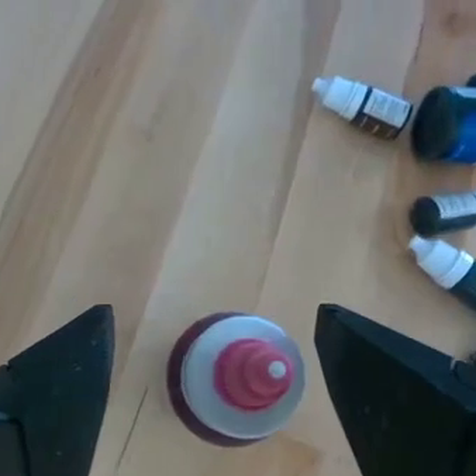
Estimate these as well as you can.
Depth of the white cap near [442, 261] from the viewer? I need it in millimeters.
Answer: about 202 millimeters
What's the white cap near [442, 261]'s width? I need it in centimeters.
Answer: about 1.6 centimeters
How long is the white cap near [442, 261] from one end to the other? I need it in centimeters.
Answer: about 2.4 centimeters
